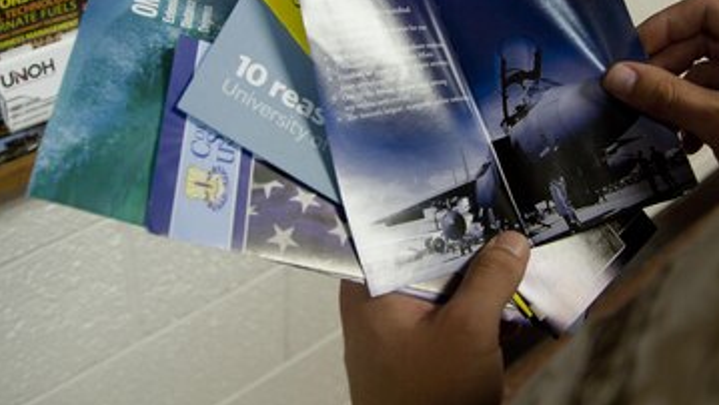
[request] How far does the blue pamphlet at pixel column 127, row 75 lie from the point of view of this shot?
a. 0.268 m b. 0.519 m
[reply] b
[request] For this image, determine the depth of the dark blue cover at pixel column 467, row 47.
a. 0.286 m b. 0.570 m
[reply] b
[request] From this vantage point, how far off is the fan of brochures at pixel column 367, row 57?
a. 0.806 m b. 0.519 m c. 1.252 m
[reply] b
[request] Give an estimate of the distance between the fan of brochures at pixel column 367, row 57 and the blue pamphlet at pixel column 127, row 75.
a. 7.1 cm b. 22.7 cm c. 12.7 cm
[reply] c
